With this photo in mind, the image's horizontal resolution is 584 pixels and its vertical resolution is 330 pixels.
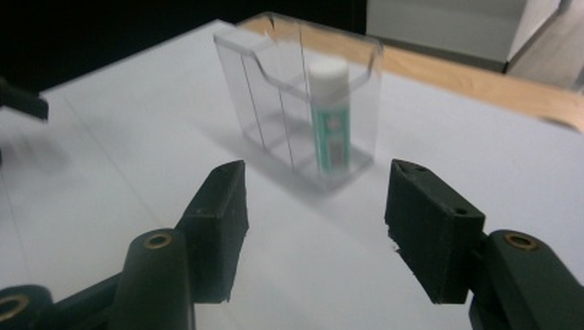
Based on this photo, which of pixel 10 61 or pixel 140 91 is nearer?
pixel 140 91

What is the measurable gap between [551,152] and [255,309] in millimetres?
260

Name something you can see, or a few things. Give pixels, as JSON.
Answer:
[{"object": "clear plastic divided box", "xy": [302, 103]}]

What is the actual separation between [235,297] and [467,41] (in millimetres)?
1717

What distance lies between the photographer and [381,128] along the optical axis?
0.993 feet

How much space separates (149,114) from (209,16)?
0.879 m

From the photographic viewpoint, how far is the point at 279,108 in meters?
0.240

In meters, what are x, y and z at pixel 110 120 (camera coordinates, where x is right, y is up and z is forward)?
(-0.221, 0.054, 0.378)

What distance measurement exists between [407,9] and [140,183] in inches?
68.35

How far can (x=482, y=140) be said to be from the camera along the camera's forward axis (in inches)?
10.76

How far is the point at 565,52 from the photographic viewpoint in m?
1.581

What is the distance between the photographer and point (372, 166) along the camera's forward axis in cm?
26.7

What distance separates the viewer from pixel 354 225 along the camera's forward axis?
8.87 inches

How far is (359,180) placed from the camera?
0.256 meters

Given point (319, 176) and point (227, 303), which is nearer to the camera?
point (227, 303)

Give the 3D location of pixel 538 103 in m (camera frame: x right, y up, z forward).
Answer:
(0.260, 0.065, 0.330)

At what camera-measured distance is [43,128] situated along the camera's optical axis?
1.253ft

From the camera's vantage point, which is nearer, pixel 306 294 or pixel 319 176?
pixel 306 294
